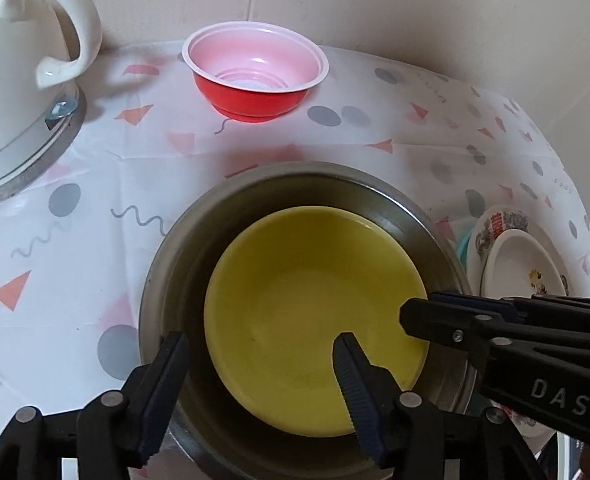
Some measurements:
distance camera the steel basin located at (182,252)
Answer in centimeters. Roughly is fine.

13

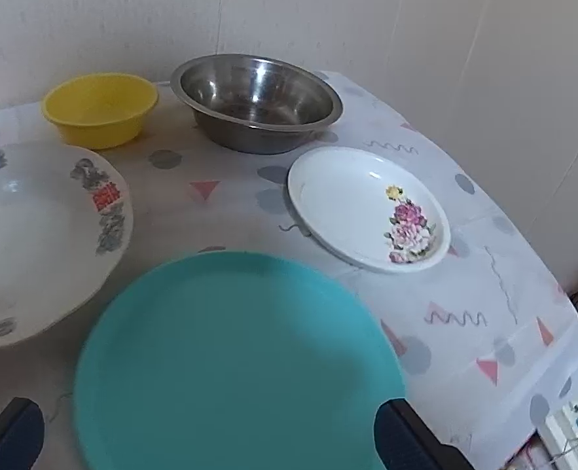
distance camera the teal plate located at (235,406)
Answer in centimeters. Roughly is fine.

22

